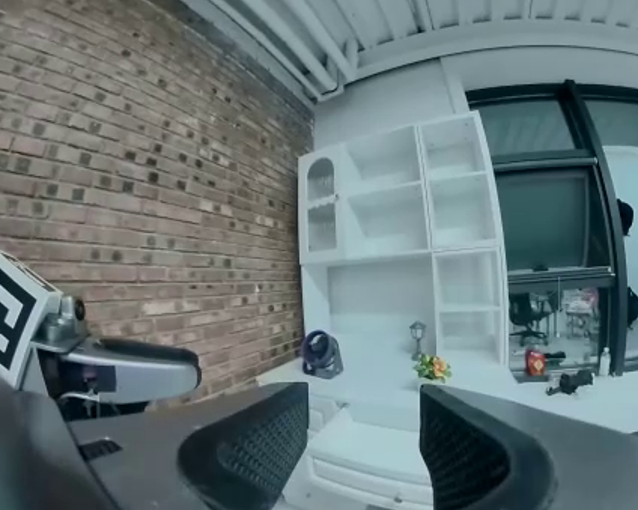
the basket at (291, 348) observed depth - Not in the image.
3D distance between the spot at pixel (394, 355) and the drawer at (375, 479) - 0.723 metres.
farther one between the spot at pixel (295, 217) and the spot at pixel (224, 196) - The spot at pixel (295, 217).
